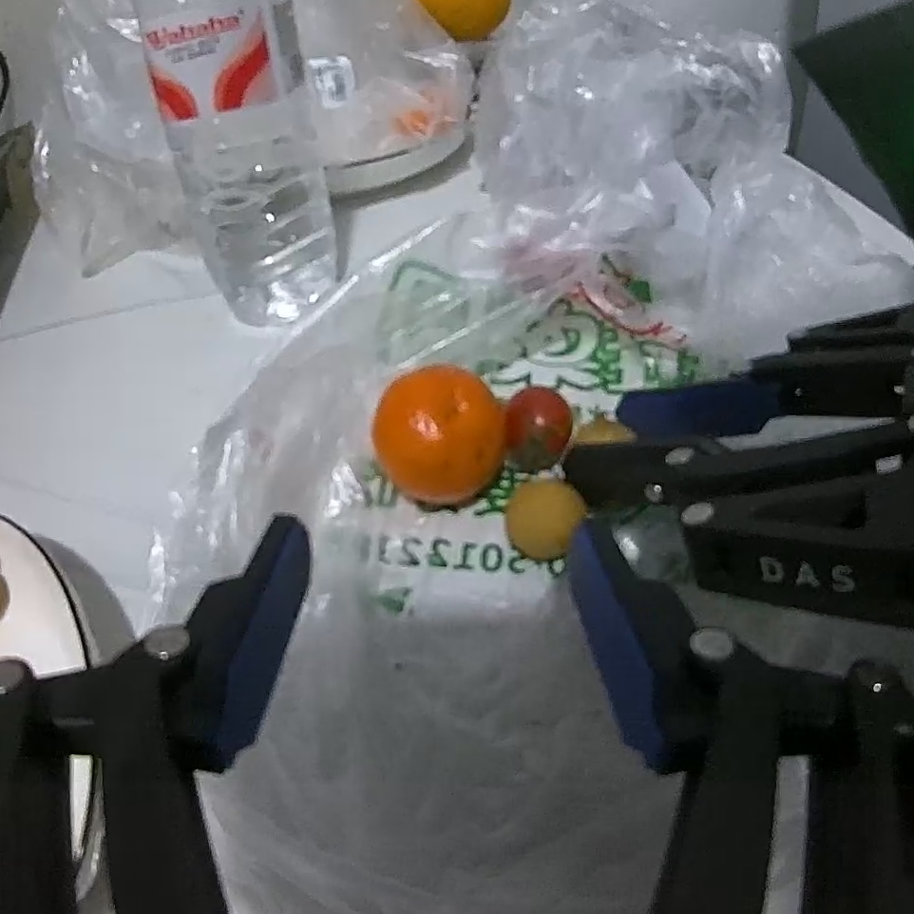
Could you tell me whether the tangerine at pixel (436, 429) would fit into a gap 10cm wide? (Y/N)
Y

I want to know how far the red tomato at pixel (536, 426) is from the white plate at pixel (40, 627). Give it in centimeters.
about 18.9cm

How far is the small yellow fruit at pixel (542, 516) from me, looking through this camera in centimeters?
about 17.3cm

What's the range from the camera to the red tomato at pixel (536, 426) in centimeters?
about 19.4cm

